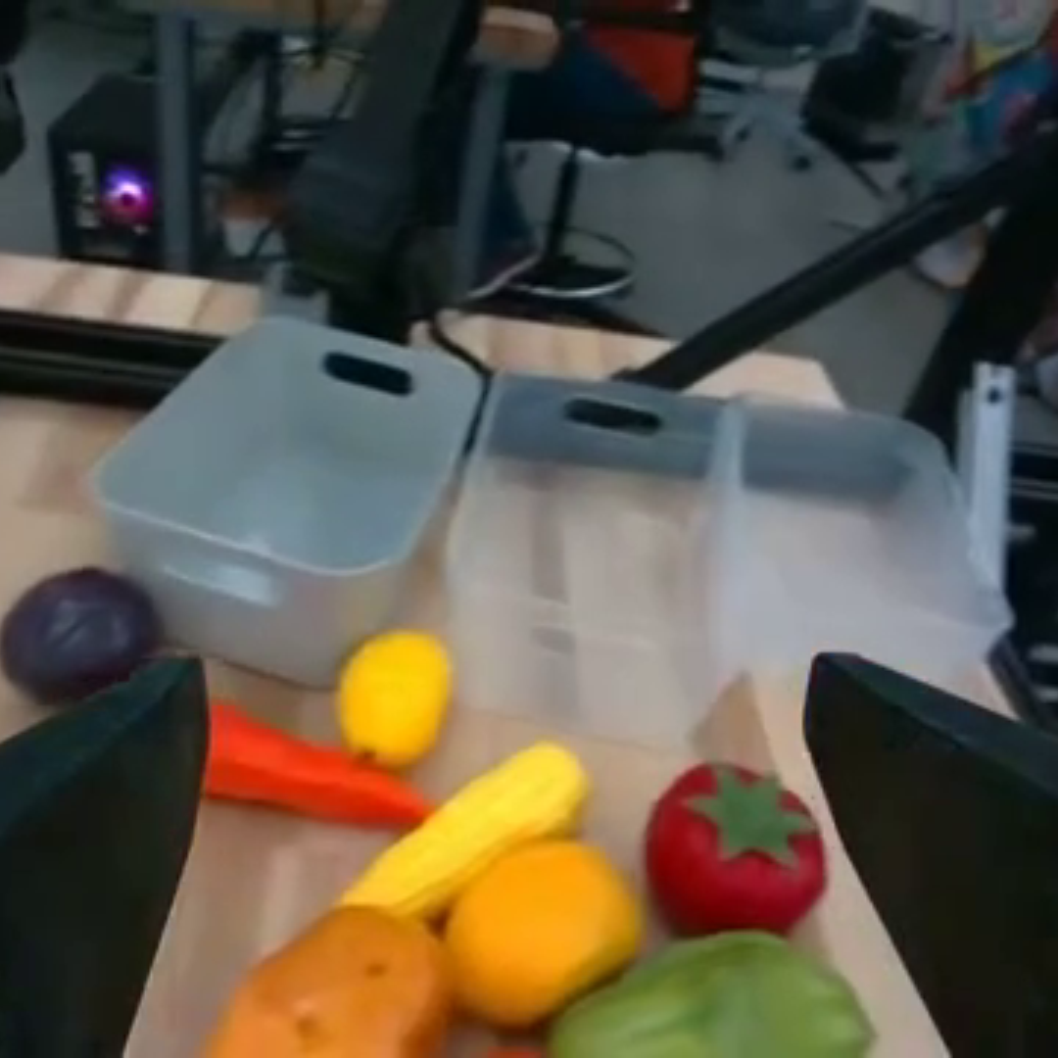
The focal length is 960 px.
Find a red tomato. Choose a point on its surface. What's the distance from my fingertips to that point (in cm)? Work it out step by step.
Where the fingertips would meet: at (509, 705), depth ≈ 11.0 cm
Red tomato: at (736, 841), depth ≈ 33.7 cm
Ahead = object depth − fingertip depth = 33.7 − 11.0 = 22.7 cm
Right of the fingertips ≈ 10.2 cm
Down from the fingertips ≈ 8.8 cm
Distance = √(ahead² + right² + down²) = √(22.7² + 10.2² + 8.8²) = 26.4 cm
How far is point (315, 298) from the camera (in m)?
0.642
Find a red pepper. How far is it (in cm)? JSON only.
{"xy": [271, 768], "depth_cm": 38.0}
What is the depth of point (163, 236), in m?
1.953
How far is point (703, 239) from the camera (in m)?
3.235
